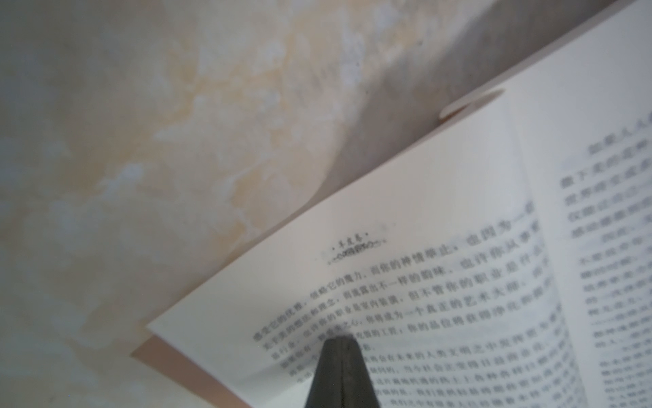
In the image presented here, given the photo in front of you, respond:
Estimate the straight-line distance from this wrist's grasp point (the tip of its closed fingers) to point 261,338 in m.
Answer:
0.027

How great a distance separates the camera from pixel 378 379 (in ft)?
0.301

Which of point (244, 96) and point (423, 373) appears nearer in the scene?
point (244, 96)

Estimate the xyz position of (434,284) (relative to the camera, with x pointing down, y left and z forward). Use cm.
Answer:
(2.4, -3.5, 7.4)

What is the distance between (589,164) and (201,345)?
142 millimetres

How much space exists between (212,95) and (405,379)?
11.5 cm

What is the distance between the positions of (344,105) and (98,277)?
9.5 cm

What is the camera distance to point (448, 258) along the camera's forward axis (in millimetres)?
71

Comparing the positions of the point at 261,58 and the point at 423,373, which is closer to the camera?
the point at 261,58

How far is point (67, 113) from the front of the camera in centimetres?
6.1

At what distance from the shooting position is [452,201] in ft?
0.219

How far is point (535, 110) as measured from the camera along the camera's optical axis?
0.065 metres

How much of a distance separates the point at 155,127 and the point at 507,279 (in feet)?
0.368

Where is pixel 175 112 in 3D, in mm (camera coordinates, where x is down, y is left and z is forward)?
(-25, 43, 63)

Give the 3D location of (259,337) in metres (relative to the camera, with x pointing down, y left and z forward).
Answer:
(0.046, 0.026, 0.087)

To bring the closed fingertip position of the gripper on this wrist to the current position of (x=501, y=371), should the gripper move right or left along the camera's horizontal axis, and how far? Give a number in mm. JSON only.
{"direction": "right", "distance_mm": 62}

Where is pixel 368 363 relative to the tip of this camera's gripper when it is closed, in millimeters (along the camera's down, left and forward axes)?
(7, -16, -5)

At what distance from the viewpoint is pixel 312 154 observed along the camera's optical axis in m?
0.070

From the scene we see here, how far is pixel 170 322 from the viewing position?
0.082 meters

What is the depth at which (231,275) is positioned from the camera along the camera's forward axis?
79 mm

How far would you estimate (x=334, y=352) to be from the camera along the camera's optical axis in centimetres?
8.1

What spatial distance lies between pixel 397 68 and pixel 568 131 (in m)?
0.053

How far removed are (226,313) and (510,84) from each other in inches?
4.48
